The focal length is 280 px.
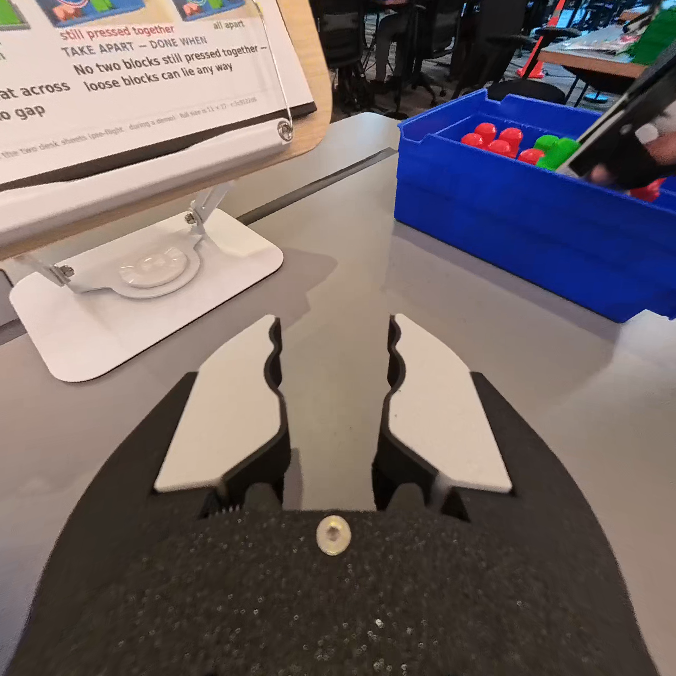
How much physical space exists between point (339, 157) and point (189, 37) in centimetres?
35.8

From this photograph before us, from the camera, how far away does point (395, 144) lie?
0.53 m

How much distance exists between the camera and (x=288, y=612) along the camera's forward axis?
0.134ft

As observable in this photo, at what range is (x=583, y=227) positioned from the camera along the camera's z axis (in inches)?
9.41

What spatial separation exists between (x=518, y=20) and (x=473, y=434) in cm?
257.0

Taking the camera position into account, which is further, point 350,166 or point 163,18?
point 350,166

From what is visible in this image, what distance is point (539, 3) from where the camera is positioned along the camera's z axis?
3.88 meters

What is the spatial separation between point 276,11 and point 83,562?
29.8cm

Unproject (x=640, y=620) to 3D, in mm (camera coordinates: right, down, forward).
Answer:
(157, 147, 148)

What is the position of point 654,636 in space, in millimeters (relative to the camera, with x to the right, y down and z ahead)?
(161, 152, 144)

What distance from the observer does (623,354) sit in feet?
0.82

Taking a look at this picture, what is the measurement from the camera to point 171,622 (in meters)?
0.04

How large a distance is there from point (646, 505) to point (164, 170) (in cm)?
35.0

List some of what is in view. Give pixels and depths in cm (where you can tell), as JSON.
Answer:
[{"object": "grey table", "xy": [365, 256], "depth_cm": 32.5}, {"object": "bin", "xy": [512, 226], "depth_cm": 27.7}, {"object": "printed instruction board", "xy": [146, 73], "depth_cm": 15.4}, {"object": "white stand", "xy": [146, 278], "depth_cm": 27.5}, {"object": "orange cone", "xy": [539, 52]}]

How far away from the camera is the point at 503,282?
303 millimetres

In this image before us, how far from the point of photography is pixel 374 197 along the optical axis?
1.333 feet

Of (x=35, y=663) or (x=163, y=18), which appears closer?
(x=35, y=663)

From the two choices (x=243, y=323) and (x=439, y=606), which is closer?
(x=439, y=606)
